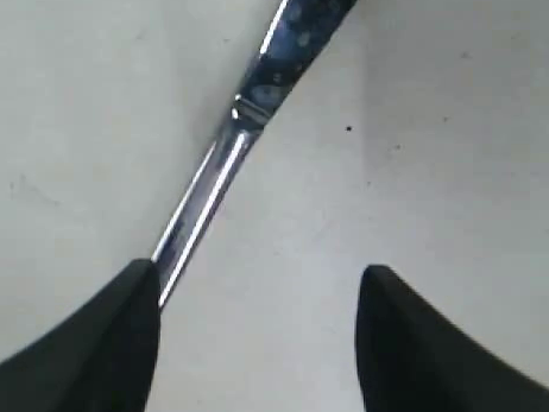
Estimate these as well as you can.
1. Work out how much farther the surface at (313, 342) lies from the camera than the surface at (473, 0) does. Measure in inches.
2.0 inches.
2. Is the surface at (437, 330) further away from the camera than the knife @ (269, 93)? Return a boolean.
False
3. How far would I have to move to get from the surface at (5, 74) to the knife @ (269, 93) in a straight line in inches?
3.0 inches.
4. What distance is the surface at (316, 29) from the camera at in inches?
5.7 inches.
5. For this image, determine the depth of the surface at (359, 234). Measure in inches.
6.7 inches.
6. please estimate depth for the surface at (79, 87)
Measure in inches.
6.3 inches.
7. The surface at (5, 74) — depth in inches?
6.3 inches.
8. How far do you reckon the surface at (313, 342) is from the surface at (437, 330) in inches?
3.9 inches.
